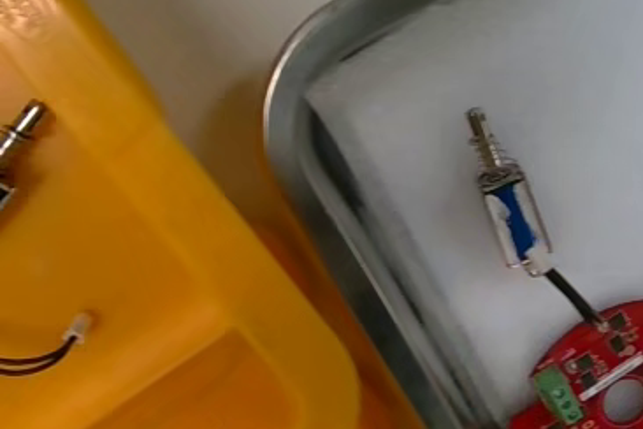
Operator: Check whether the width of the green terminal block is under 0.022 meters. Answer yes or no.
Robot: Yes.
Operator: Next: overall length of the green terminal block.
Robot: Looks like 0.021 meters.
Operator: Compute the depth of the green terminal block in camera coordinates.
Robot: Maybe 0.245 meters.
